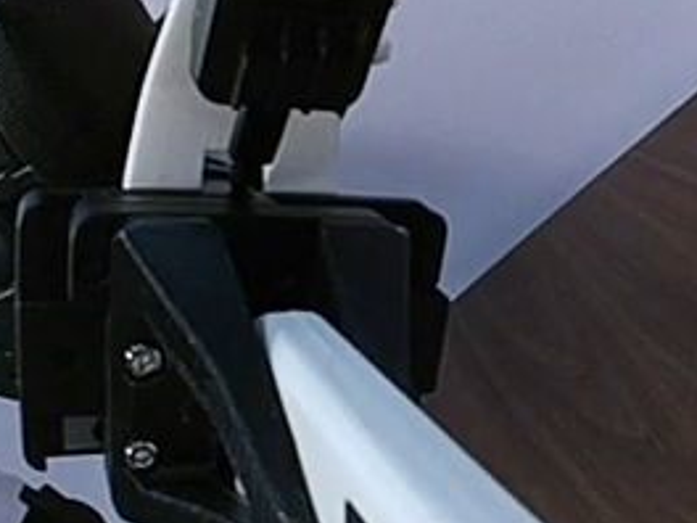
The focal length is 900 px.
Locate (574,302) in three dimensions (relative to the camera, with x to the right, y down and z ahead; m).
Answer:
(0.133, 0.024, 0.515)

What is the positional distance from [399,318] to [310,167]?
0.051 meters

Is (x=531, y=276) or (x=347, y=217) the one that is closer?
(x=347, y=217)

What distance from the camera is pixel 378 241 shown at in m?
0.187

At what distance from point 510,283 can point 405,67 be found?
6.79 inches

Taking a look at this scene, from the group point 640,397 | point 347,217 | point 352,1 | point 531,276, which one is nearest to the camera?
point 352,1

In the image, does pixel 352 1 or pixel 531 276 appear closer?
pixel 352 1

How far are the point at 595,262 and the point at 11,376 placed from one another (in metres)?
0.362

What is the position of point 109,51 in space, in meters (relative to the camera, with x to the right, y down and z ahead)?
(-0.067, -0.058, 0.240)

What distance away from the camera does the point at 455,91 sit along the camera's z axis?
63.8cm

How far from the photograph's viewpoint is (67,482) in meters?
0.705

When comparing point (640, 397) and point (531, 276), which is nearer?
point (640, 397)

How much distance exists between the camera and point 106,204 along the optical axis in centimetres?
18.3

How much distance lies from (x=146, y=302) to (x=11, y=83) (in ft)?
0.343

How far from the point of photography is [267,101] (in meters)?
0.177

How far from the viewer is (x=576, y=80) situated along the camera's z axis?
0.649 metres

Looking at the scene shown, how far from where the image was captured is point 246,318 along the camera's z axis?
0.158 metres

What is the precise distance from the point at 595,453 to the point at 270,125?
280 millimetres

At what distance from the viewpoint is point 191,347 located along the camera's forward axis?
0.501 feet

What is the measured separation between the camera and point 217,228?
0.605 feet

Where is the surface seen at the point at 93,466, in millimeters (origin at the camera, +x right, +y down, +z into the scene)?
(-217, 164, 721)

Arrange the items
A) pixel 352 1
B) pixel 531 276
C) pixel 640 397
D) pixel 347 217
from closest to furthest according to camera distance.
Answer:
pixel 352 1 < pixel 347 217 < pixel 640 397 < pixel 531 276

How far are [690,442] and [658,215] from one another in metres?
0.195
